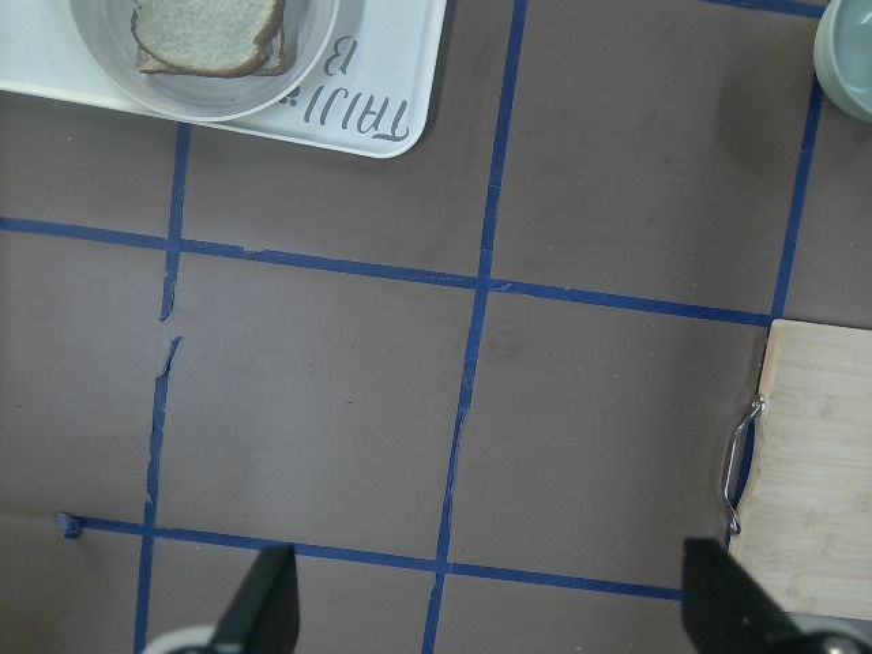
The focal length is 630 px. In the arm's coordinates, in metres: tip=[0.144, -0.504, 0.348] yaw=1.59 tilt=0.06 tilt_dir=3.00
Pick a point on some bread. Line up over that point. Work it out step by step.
Bread: pixel (185, 37)
Spot straight below the gripper: (451, 375)
Offset right in the picture: about -0.181 m
Offset up in the picture: about 0.249 m
Picture right, in the arm's axes = (cos(yaw), sin(yaw)) = (cos(1.59), sin(1.59)) = (-0.019, 1.000)
Picture up, in the arm's axes = (-sin(yaw), cos(yaw)) = (-1.000, -0.019)
Move = offset right * picture right + offset up * picture up = -0.181 * (-0.019, 1.000) + 0.249 * (-1.000, -0.019) = (-0.246, -0.186) m
Target = tip + move = (0.144, -0.504) + (-0.246, -0.186) = (-0.102, -0.690) m
Length of the move = sqrt((-0.246)^2 + (-0.186)^2) = 0.308 m
Lined up already (within 0.02 m)? 0.308 >= 0.02, so no
